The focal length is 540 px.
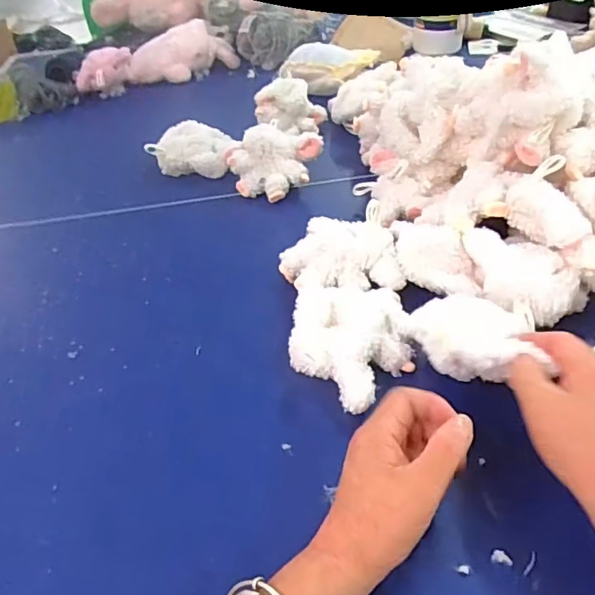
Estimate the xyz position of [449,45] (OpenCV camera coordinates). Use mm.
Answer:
(292, -485, 1029)

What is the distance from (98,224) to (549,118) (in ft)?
1.743

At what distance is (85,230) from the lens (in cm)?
68.4

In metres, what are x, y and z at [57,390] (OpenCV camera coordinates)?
(-0.223, 0.087, 0.499)

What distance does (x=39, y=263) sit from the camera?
646mm

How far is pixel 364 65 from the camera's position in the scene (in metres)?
0.926

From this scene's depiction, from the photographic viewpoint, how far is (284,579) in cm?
31.5

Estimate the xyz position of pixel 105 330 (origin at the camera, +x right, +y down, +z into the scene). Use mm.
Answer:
(-198, 34, 552)

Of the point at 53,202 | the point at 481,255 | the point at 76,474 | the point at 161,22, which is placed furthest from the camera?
the point at 161,22

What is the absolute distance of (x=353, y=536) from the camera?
316mm

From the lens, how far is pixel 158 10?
1.129 meters

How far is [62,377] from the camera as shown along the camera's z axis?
1.669 feet

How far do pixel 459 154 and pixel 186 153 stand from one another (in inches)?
14.65

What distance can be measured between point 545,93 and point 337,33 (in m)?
0.665

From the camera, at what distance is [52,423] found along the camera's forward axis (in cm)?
47.3

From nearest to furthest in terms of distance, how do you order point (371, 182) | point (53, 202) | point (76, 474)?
point (76, 474)
point (371, 182)
point (53, 202)

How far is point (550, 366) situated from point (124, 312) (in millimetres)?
411

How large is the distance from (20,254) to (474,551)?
23.40 inches

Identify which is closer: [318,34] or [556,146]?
[556,146]

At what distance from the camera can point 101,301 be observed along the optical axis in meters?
0.585

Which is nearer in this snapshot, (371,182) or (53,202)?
(371,182)

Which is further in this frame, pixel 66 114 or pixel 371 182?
pixel 66 114

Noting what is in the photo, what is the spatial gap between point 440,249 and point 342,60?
0.517 meters
